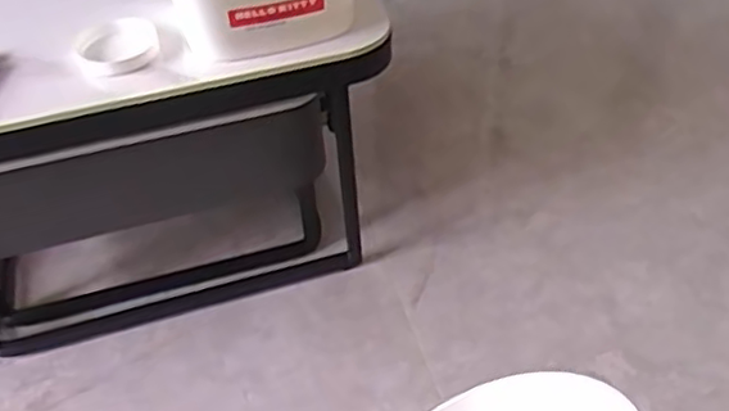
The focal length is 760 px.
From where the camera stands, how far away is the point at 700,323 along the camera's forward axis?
3.826ft

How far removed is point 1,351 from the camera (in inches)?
45.68

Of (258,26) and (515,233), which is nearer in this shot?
(258,26)

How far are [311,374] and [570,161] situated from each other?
0.612 meters

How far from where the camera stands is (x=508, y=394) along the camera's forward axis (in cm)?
28.4

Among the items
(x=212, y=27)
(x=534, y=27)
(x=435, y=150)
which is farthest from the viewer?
(x=534, y=27)

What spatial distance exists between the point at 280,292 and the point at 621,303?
21.35 inches

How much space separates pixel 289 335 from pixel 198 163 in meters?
0.313

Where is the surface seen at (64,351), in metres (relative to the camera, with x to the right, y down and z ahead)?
(-0.451, 0.219, 1.147)

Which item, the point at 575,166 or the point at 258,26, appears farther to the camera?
the point at 575,166

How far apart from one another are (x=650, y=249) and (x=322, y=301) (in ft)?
1.803

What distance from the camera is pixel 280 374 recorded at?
115.7 centimetres

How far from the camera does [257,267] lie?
1.258 meters

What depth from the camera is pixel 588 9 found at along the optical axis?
191.2 cm

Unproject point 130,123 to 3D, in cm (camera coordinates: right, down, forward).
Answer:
(-30.6, -10.7, 98.5)

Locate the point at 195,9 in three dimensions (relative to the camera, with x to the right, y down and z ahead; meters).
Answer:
(-0.209, -0.242, 0.930)

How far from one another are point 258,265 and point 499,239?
41.0 centimetres

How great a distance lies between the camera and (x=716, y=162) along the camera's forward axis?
1.376 m

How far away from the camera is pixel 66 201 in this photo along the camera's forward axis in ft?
3.363

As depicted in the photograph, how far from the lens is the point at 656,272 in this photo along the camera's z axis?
1.239 metres

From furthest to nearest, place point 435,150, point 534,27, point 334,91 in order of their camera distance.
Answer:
point 534,27
point 435,150
point 334,91

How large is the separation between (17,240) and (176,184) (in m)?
0.225

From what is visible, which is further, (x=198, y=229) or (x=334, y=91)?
(x=198, y=229)
